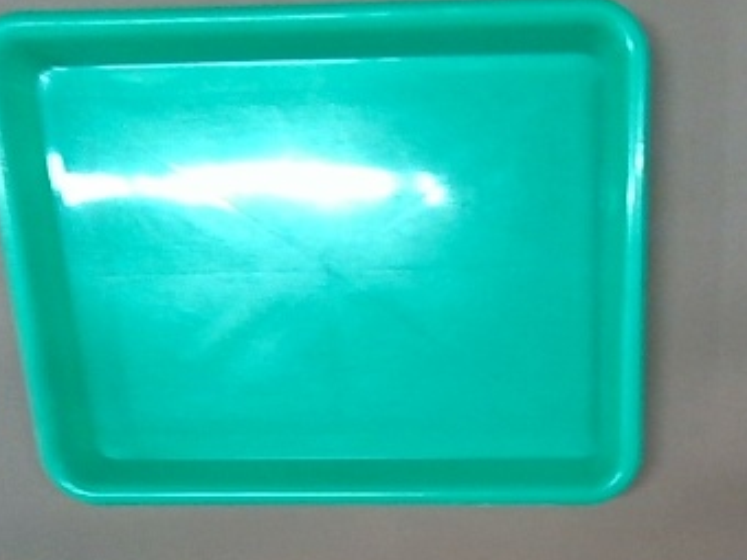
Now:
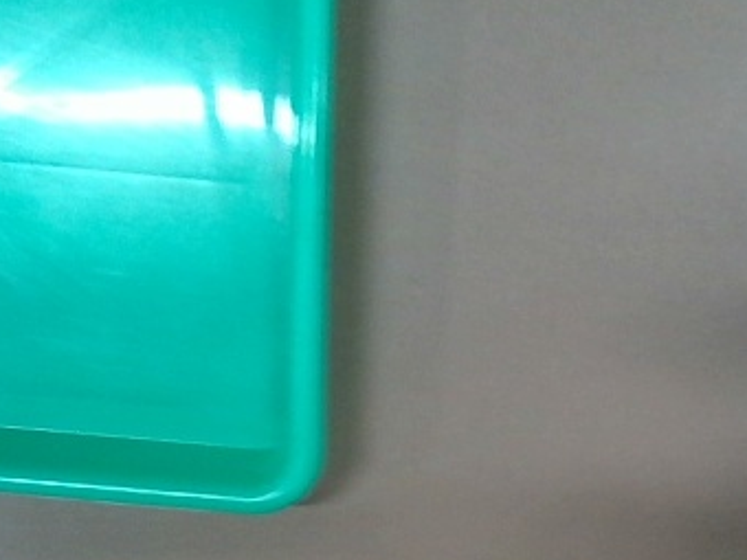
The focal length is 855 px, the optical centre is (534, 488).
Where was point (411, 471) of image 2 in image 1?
[692, 463]
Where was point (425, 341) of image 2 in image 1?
[701, 366]
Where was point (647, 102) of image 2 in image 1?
out of view
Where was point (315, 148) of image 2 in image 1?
[637, 239]
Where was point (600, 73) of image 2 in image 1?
out of view
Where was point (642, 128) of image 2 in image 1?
out of view
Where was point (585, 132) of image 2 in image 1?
out of view
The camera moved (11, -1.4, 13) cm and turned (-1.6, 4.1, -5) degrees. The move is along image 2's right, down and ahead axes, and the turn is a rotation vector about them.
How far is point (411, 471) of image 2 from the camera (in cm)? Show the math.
Match in image 1: (692, 463)
Lens distortion: small
With the camera's turn undone = (692, 463) rotated by (1.6, -4.1, 5) degrees = (632, 451)
Disparity in x = 632 − 411 = 221 px
Pixels from centre = 632 − 534 = 98 px
Depth = (focal length × move right − pixels from centre × move ahead) ÷ disparity = (855 × 11 − 98 × 13) ÷ 221 = (9405 − 1274) ÷ 221 = 8131 ÷ 221 = 36.8 cm
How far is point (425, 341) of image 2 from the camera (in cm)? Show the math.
Match in image 1: (701, 366)
Lens distortion: small
With the camera's turn undone = (701, 366) rotated by (1.6, -4.1, 5) degrees = (650, 355)
Disparity in x = 650 − 425 = 225 px
Pixels from centre = 650 − 534 = 116 px
Depth = (focal length × move right − pixels from centre × move ahead) ÷ disparity = (855 × 11 − 116 × 13) ÷ 225 = (9405 − 1508) ÷ 225 = 7897 ÷ 225 = 35.1 cm
